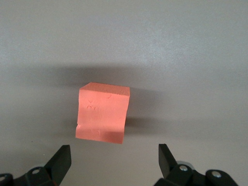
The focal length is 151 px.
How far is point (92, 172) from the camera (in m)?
0.26
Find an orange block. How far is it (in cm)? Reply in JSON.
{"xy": [102, 113], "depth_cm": 18.2}
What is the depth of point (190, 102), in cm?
22.8
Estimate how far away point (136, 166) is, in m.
0.25
